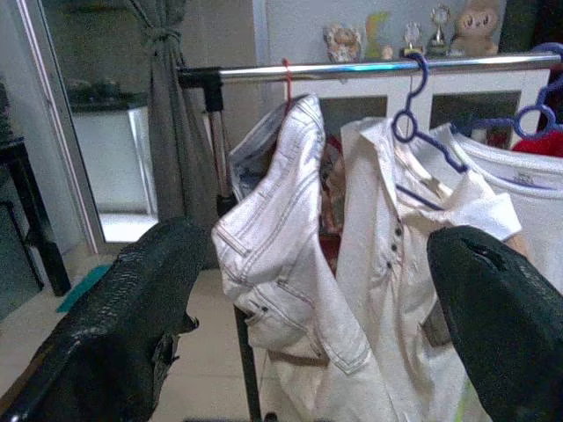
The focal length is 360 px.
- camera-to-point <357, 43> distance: 1195 millimeters
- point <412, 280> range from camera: 431 millimeters
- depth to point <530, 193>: 439 millimeters
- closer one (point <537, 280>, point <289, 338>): point <537, 280>
